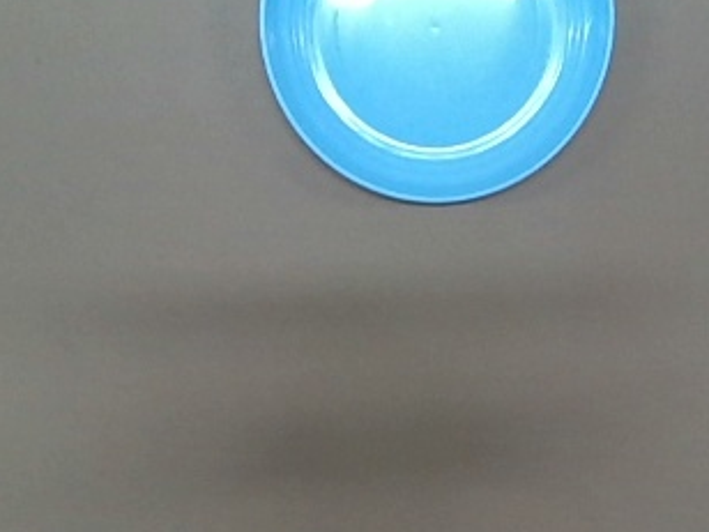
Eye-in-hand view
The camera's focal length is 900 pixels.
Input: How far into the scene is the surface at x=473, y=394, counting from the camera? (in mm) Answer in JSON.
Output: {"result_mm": 563}
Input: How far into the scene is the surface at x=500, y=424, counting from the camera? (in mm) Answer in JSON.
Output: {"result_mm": 566}
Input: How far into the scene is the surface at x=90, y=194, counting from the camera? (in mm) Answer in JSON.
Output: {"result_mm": 551}
